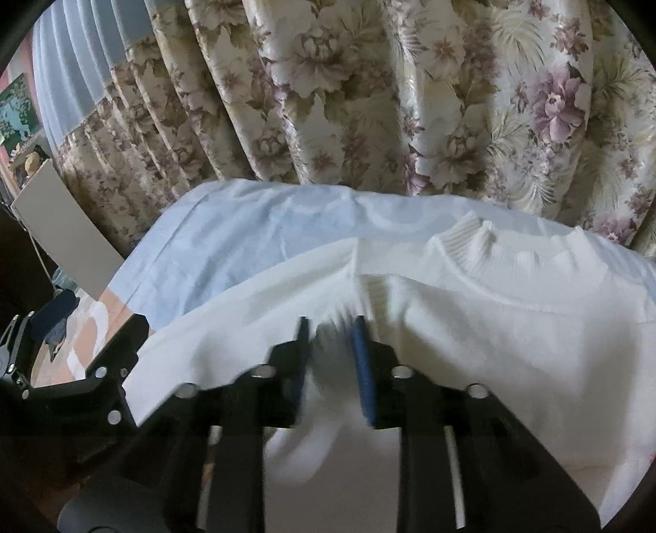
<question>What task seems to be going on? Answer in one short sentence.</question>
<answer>The robot seems to be handling a white sweater, perhaps to fold or straighten it.</answer>
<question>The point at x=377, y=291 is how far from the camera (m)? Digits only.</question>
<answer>0.153</answer>
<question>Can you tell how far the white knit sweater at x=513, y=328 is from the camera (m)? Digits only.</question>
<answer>0.141</answer>
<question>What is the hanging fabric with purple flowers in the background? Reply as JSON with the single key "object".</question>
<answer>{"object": "curtain"}</answer>
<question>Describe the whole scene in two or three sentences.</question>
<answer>A black two-fingered gripper reaches over a white knit garment spread on a pale blue sheet. Behind it hang cream curtains with a purple and brown floral pattern, next to a lighter blue curtain. Another black gripper and a pale panel are visible at the left.</answer>
